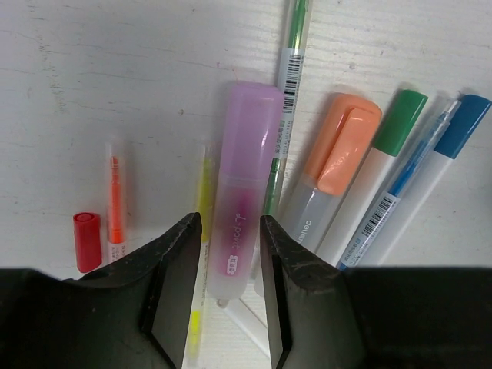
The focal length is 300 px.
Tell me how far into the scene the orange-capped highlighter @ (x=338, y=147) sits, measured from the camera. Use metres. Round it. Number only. 0.14
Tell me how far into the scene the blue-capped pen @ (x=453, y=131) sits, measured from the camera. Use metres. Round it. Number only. 0.15
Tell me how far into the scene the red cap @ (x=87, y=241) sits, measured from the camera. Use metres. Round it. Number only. 0.16
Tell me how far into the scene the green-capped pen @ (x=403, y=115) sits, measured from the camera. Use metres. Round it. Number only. 0.14
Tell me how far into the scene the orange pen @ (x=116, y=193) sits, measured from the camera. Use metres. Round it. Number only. 0.15
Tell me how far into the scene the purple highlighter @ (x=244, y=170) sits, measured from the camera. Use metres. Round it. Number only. 0.14
